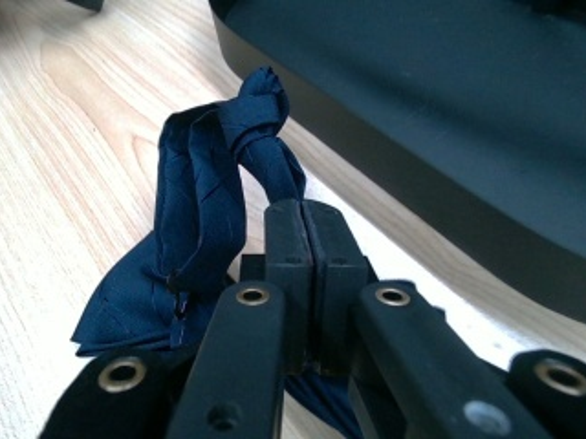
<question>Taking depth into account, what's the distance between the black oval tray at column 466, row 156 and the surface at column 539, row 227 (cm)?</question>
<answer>3.9 centimetres.</answer>
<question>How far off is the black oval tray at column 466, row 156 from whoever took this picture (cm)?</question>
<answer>16.6 centimetres.</answer>
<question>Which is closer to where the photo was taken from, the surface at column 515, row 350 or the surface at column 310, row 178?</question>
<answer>The surface at column 515, row 350.</answer>
